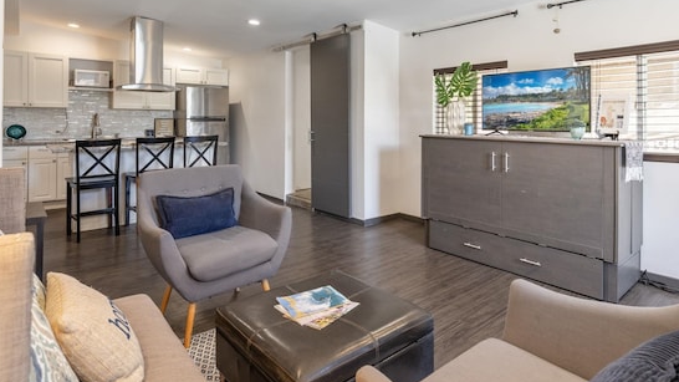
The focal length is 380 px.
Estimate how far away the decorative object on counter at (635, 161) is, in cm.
274.8
